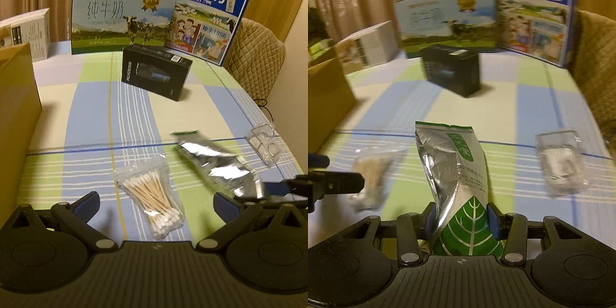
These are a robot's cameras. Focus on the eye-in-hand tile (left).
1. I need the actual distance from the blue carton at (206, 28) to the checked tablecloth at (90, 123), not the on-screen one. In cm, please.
44.6 cm
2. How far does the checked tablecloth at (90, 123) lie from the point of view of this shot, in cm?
26.1 cm
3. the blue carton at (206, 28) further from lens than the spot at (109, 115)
yes
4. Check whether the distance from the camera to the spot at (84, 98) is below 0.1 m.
no
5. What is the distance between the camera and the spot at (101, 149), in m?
0.238 m
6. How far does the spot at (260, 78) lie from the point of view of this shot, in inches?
26.8 in
